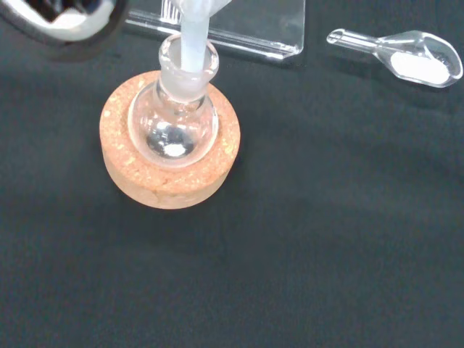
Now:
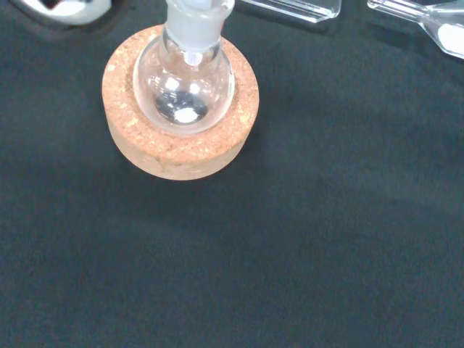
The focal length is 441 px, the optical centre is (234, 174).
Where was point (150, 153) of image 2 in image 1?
[148, 187]
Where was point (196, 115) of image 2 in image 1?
[184, 149]
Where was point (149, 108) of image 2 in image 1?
[143, 147]
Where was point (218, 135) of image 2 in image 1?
[207, 166]
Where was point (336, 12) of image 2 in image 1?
[299, 49]
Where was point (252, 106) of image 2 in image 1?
[235, 138]
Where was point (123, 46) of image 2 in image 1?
[116, 94]
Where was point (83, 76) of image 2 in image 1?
[77, 121]
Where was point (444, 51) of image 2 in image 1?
[397, 76]
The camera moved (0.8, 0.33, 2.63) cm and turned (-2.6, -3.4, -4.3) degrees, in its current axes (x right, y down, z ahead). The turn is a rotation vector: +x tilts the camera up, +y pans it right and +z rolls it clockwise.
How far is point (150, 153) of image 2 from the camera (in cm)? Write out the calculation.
Match in image 1: (148, 187)
Lens distortion: small
With the camera's turn undone = (148, 187) rotated by (2.6, 3.4, 4.3) degrees = (175, 162)
Parallax in x = 175 − 150 = 25 px
Pixels from centre = 175 − 234 = -59 px
Depth = (focal length × move right − pixels from centre × move ahead) / parallax = (441 × 0.8 − (-59) × 2.63) / 25 = (352.8 − (-155.17)) / 25 = 507.97 / 25 = 20.3 cm
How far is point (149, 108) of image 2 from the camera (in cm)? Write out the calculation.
Match in image 1: (143, 147)
Lens distortion: small
With the camera's turn undone = (143, 147) rotated by (2.6, 3.4, 4.3) degrees = (173, 121)
Parallax in x = 173 − 149 = 24 px
Pixels from centre = 173 − 234 = -61 px
Depth = (focal length × move right − pixels from centre × move ahead) / parallax = (441 × 0.8 − (-61) × 2.63) / 24 = (352.8 − (-160.43)) / 24 = 513.23 / 24 = 21.4 cm
